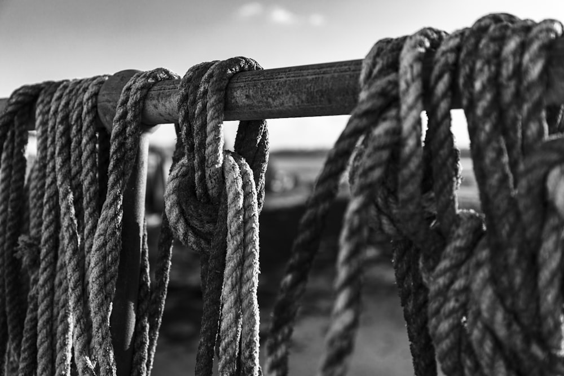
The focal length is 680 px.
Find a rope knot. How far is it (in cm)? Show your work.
Location: (189, 209)
Edge pixels: (175, 164), (202, 252)
Size in pixels = sqrt((202 - 175)^2 + (252 - 164)^2) = 92 px
True size ≈ 10.0 cm
Distance from the camera = focal length * true size / size in pixels = 680 * 10.0 / 92 = 73.9 cm
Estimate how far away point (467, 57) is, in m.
0.575
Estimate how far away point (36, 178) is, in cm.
86.2
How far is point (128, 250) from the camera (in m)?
0.826
